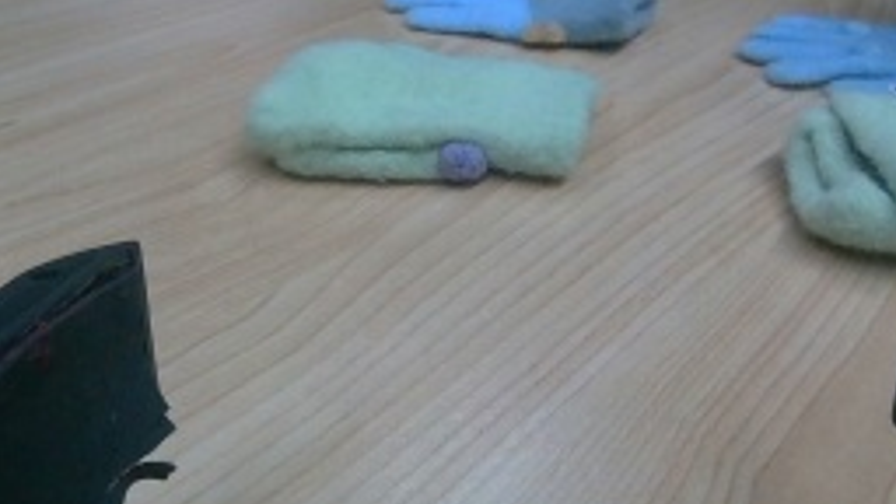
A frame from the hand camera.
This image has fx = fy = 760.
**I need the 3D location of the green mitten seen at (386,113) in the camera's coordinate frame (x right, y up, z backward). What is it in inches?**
(-0.9, 1.7, -9.6)

